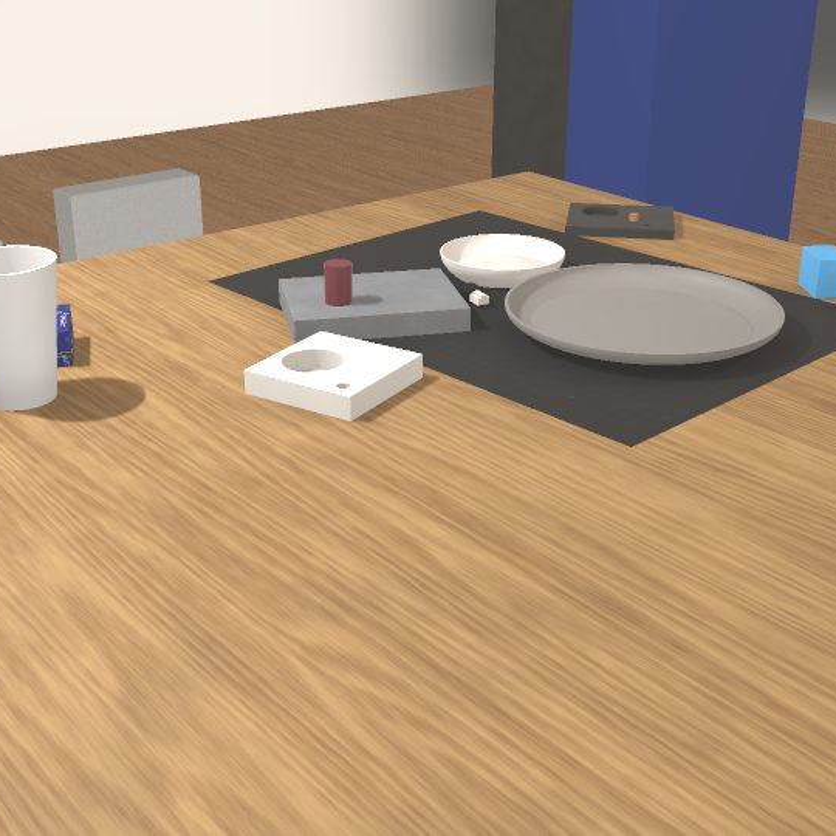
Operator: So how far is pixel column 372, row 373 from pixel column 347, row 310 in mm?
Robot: 138 millimetres
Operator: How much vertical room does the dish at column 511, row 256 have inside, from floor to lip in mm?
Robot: 17 millimetres
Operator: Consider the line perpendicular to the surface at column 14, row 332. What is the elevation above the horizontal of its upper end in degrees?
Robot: 6 degrees
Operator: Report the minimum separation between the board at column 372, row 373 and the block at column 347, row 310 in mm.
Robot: 24 millimetres
